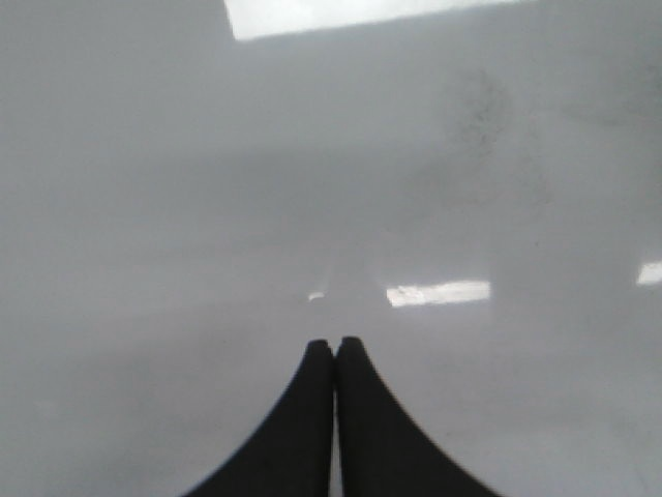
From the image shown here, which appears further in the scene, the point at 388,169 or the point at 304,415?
the point at 388,169

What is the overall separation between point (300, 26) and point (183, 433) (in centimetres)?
15.7

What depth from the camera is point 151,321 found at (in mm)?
189

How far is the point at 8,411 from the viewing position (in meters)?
0.190

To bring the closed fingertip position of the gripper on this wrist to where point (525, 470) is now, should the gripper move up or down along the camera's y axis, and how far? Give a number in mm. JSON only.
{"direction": "down", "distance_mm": 52}

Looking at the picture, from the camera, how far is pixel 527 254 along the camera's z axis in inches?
7.25

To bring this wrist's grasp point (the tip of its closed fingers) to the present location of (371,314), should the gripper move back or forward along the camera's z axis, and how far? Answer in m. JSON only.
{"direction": "forward", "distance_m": 0.069}

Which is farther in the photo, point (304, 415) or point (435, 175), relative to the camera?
point (435, 175)

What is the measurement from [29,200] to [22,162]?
0.015 metres

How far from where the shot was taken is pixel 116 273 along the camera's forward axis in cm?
18.9

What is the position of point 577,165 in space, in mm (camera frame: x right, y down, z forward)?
(88, -26, 184)

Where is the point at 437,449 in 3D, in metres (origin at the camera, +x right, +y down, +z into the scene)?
(0.014, 0.030, 0.071)

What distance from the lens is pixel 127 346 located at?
18.9 cm

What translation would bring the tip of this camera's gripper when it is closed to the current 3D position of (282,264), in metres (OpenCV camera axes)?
(-0.020, -0.022, 0.070)

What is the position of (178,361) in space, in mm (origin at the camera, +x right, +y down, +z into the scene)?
(-58, 46, 188)

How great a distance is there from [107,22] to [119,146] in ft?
0.157

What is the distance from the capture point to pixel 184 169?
190mm

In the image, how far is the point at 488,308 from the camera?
0.605 ft

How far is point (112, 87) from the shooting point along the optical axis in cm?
19.2

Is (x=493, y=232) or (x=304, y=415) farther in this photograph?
(x=493, y=232)

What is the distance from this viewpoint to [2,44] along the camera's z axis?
0.194 m

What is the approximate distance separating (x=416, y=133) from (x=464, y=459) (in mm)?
120

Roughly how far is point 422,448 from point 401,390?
4.65 inches

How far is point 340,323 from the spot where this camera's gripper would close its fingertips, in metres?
0.069

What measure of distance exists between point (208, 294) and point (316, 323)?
0.041m
